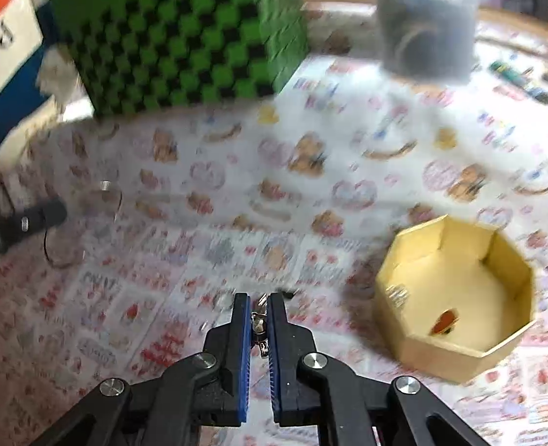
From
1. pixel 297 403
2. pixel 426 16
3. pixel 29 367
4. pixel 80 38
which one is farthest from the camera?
pixel 29 367

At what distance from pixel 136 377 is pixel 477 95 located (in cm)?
32.2

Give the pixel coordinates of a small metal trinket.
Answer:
[259, 330]

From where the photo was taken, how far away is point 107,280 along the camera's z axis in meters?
0.265

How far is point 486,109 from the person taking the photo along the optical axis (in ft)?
0.508

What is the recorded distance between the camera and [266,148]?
23.4 cm

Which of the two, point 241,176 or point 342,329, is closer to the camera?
point 342,329

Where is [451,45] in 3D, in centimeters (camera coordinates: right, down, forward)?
(12.4, -12.1, 15.3)

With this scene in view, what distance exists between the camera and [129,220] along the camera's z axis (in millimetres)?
343

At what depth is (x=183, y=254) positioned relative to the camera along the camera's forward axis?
0.284 metres

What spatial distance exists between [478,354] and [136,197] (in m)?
0.351

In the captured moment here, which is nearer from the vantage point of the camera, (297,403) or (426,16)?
(297,403)

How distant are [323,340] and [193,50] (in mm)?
218

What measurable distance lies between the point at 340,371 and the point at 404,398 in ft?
0.065

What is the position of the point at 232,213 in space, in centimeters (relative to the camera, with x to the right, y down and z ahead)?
(-4.2, -1.0, 30.1)

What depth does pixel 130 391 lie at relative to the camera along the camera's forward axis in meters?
0.065

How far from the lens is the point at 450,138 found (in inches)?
7.05

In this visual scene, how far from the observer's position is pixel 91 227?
34.6 cm
